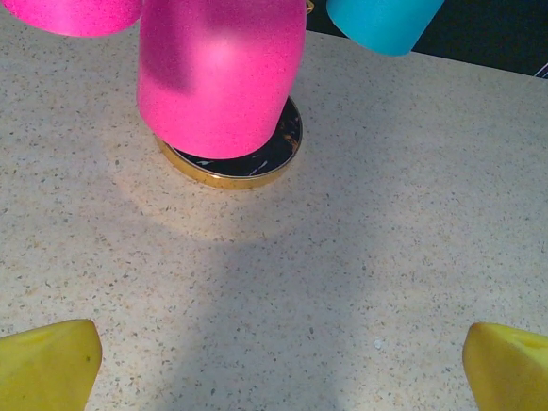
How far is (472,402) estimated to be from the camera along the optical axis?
32.8cm

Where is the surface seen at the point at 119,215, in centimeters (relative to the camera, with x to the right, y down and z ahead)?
(-13.5, 0.9, 31.9)

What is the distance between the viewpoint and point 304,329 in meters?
0.317

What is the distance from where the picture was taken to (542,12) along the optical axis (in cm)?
52.6

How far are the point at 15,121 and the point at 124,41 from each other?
0.150m

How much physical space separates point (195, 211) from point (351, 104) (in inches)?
9.96

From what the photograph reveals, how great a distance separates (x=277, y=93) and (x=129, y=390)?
0.754 feet

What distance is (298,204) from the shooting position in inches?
14.79

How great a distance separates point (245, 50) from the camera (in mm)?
157

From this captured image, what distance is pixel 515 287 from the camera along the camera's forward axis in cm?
40.3

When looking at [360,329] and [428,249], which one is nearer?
[360,329]

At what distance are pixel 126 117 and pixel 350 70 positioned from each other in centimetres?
30.1

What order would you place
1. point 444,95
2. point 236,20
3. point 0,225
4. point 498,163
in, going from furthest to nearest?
1. point 444,95
2. point 498,163
3. point 0,225
4. point 236,20

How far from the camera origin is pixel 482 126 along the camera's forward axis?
0.524 m

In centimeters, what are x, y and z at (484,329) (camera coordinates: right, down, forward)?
(4.9, 2.9, 8.4)

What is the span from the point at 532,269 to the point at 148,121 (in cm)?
44.9

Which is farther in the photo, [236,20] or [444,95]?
[444,95]

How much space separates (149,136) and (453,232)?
347 millimetres

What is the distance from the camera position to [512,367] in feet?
0.242

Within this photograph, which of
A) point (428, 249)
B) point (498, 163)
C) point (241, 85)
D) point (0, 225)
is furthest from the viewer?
point (498, 163)

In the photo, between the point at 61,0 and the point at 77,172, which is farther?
the point at 77,172

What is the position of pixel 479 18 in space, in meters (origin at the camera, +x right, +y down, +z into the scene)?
(0.296, -0.270, 0.523)

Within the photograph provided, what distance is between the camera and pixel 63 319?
0.888 ft
